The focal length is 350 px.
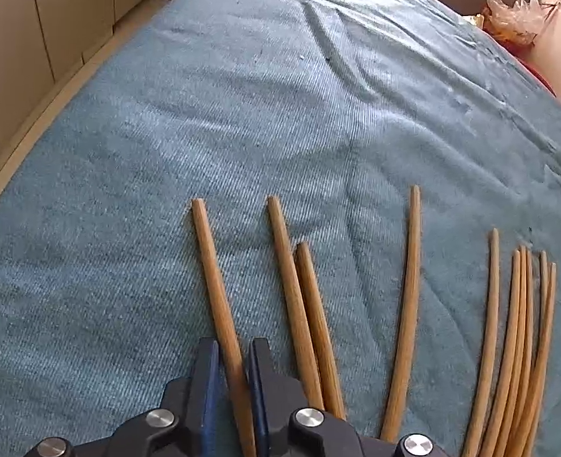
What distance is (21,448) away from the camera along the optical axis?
82 mm

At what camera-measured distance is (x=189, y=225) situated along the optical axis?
139 mm

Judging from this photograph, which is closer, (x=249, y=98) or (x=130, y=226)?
(x=130, y=226)

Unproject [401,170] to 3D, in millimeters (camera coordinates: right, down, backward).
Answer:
(70, -34, -193)

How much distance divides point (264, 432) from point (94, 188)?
0.377 ft

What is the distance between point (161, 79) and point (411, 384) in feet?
0.64

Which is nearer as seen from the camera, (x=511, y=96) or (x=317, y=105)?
(x=317, y=105)

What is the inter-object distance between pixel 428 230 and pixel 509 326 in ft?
0.27

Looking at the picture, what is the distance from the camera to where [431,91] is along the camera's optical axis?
0.809ft

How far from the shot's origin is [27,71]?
2.448 ft

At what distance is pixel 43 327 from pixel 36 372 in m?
0.02

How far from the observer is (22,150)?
847 mm

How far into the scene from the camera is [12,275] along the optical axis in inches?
4.18

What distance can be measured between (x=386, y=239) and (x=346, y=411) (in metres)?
0.08

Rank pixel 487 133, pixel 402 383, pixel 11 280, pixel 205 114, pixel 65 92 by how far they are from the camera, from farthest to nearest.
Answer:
pixel 65 92, pixel 487 133, pixel 205 114, pixel 402 383, pixel 11 280

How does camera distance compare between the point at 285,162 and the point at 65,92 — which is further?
the point at 65,92

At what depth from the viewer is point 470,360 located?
6.24 inches

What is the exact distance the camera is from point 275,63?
0.20m

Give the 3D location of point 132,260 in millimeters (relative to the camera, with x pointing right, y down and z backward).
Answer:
(-56, 12, -126)

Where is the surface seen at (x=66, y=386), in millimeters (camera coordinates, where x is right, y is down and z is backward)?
(-74, 55, -98)

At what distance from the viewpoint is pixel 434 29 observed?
31.8 cm

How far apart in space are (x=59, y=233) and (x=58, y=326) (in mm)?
38

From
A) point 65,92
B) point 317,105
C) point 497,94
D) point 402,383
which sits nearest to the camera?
point 402,383
